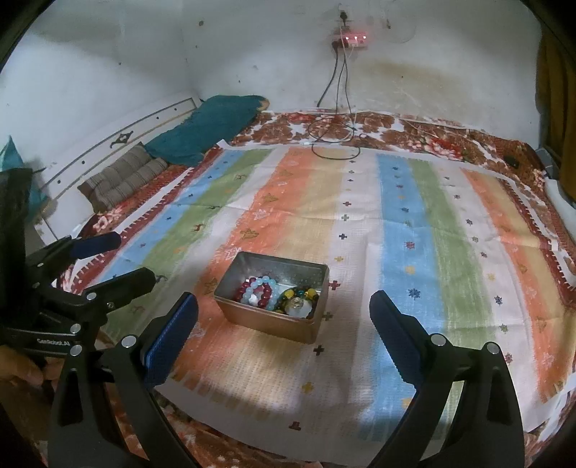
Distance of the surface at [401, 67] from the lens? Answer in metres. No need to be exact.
0.70 m or so.
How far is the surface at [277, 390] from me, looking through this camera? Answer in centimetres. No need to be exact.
It's 22 cm away.
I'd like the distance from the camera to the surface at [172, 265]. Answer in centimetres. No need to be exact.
The surface at [172, 265] sits about 41 cm away.
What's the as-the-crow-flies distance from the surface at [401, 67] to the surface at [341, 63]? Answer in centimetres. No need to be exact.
I'd say 29 cm.
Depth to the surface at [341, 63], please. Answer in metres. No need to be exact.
Somewhere near 0.79 m.
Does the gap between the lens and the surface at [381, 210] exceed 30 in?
no
